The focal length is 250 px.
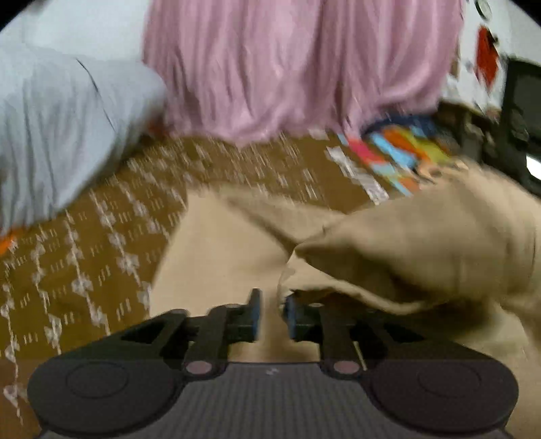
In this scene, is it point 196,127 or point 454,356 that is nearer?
point 454,356

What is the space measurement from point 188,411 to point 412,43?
1675mm

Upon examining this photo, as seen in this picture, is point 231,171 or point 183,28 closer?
point 231,171

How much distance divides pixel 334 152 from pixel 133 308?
2.439ft

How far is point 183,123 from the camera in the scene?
1.053 meters

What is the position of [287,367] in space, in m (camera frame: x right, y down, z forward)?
(0.004, 0.035, 0.060)

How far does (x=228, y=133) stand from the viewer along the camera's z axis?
0.798m

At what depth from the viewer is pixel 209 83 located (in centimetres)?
91.3

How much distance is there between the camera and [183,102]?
1.001 meters

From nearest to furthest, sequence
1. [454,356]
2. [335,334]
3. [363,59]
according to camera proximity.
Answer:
[454,356], [335,334], [363,59]

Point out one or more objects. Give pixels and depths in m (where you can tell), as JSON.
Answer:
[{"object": "brown patterned sheet", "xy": [85, 270], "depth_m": 0.272}, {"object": "grey pillow", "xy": [61, 135]}, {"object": "tan garment", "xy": [389, 250]}]

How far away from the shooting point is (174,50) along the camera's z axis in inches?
32.55

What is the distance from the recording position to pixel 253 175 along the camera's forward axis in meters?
0.565

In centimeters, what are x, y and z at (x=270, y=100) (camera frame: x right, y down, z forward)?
(-1.2, -51.1, 85.4)

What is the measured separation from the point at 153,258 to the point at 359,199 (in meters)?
0.415

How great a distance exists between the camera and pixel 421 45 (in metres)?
0.998

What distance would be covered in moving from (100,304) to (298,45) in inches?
44.59

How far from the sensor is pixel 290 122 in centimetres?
101.8
